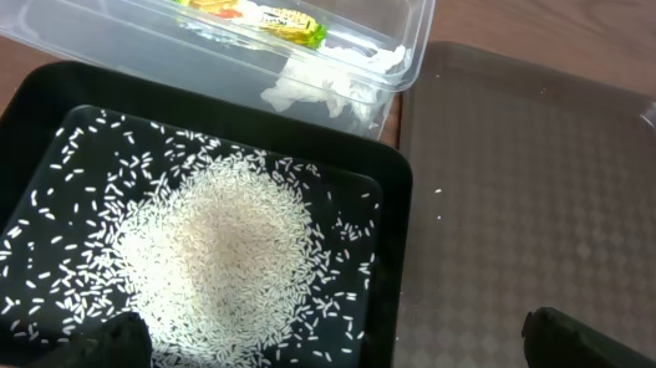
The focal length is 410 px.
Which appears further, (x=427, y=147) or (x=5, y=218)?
(x=427, y=147)

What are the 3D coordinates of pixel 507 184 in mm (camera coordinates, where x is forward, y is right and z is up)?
(350, 157, -1)

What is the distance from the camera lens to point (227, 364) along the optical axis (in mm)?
257

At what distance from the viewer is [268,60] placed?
0.268 meters

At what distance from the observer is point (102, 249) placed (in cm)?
27.0

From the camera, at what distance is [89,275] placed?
0.860ft

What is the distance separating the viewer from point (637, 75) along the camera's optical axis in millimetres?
441

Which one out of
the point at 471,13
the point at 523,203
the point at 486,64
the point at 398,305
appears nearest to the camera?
the point at 398,305

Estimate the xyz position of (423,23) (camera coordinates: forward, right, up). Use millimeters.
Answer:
(273, 65, 109)

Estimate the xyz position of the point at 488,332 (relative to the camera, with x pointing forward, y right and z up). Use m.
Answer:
(0.297, 0.120, -0.111)

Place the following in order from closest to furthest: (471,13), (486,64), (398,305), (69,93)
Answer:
(398,305)
(69,93)
(486,64)
(471,13)

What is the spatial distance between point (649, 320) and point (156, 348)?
0.380 m

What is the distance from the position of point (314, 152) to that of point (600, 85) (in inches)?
12.29

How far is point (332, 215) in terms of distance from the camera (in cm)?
31.0

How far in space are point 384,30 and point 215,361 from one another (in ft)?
0.981

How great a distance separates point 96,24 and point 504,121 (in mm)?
343

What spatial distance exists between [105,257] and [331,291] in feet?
0.505

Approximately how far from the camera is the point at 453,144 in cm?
35.6

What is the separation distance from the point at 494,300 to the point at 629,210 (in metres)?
0.173

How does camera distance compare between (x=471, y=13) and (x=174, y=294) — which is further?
(x=471, y=13)

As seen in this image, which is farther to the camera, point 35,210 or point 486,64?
point 486,64

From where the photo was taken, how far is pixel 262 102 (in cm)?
31.9

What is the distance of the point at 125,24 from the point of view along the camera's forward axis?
27.0 cm
